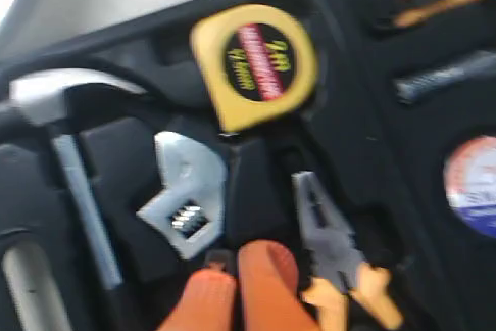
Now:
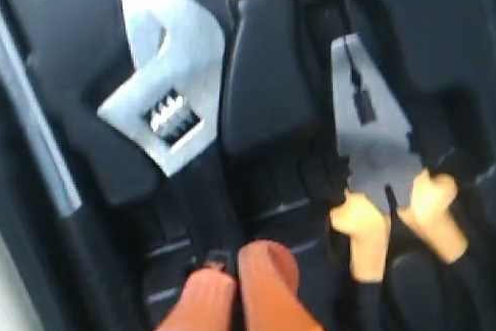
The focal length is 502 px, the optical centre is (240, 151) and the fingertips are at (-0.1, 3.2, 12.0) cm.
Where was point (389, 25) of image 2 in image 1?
[330, 165]
